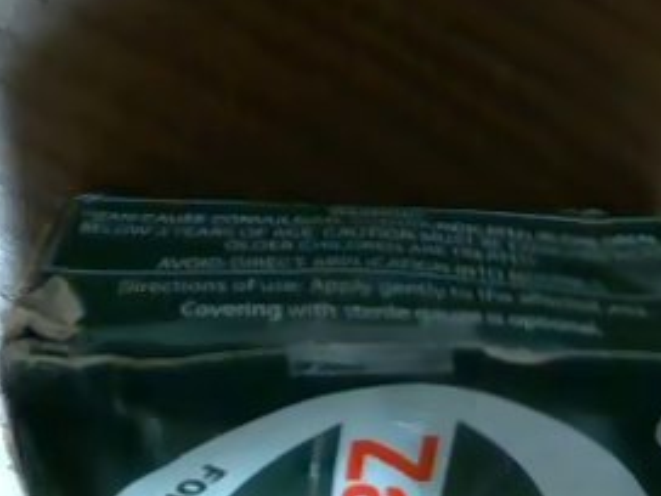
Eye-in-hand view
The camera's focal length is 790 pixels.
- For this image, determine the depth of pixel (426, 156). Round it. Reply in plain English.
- 3 inches from the camera.
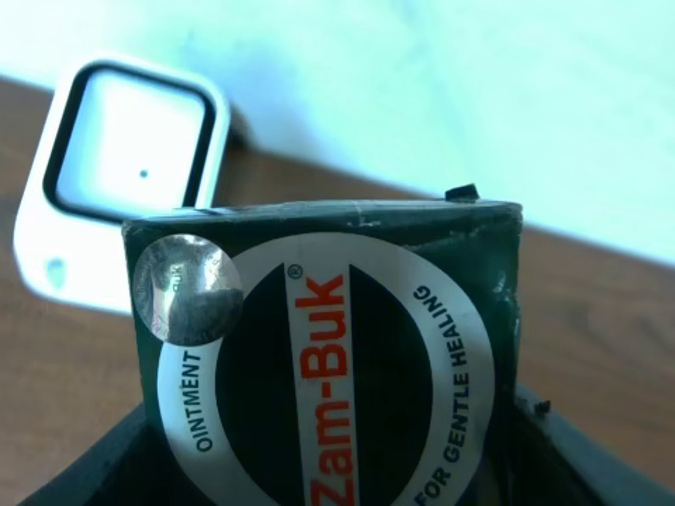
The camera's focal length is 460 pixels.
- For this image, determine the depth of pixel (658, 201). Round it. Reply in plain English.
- 15 inches from the camera.
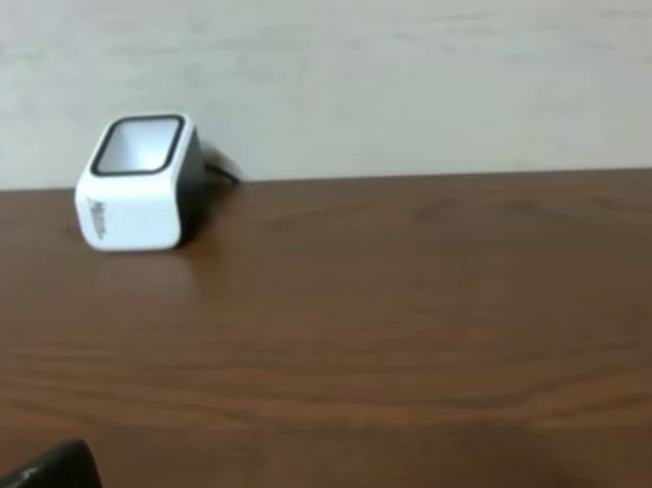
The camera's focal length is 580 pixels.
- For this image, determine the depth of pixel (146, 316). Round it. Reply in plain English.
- 17 inches from the camera.
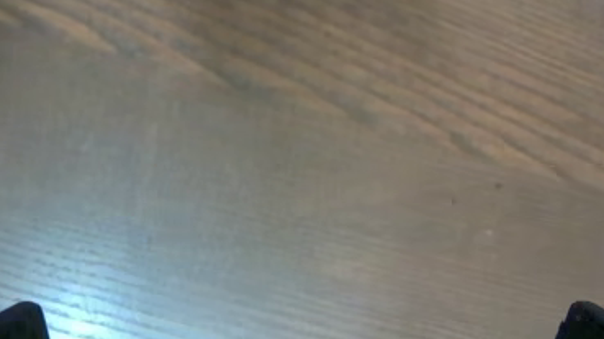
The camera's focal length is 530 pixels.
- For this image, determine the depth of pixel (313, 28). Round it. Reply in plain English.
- 14 inches from the camera.
